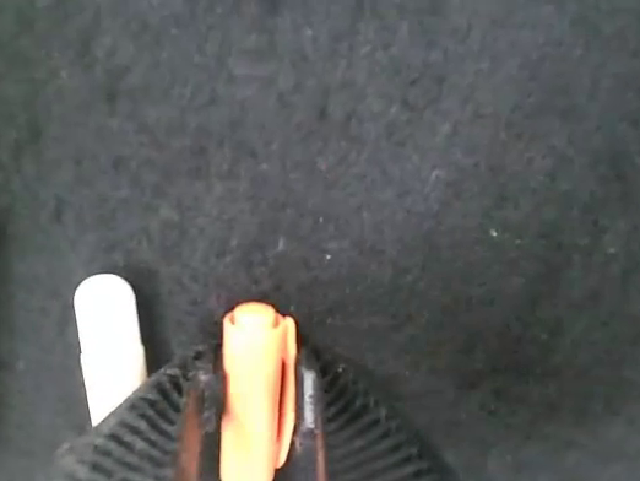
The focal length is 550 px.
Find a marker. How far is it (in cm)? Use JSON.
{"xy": [260, 338], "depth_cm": 11.8}
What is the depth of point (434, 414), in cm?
13.0
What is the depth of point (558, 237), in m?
0.112
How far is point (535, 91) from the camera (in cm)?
10.1
